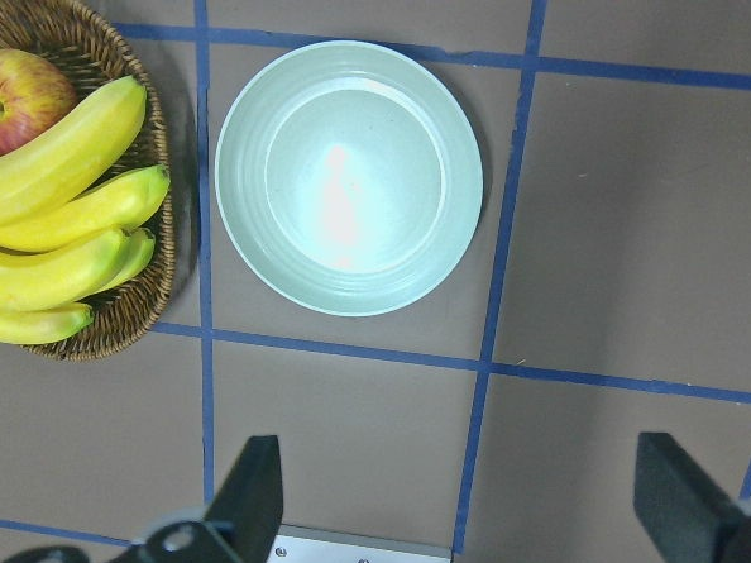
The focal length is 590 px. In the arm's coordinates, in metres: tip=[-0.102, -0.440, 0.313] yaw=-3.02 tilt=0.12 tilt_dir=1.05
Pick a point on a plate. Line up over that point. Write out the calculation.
Plate: pixel (349, 171)
Where the gripper would land: (466, 237)
Gap right in the image ≈ -0.088 m
Gap up in the image ≈ 0.046 m
Image right, in the arm's axes = (cos(yaw), sin(yaw)) = (cos(-3.02), sin(-3.02)) = (-0.993, -0.121)
Image up, in the arm's axes = (-sin(yaw), cos(yaw)) = (0.121, -0.993)
Move = gap right × image right + gap up × image up = -0.088 × (-0.993, -0.121) + 0.046 × (0.121, -0.993) = (0.093, -0.035) m
Goal = tip + move = (-0.102, -0.440) + (0.093, -0.035) = (-0.009, -0.475) m
Length of the move = √(0.093² + (-0.035)²) = 0.099 m
Lined up already (within 0.02 m)? 0.099 ≥ 0.02, so no
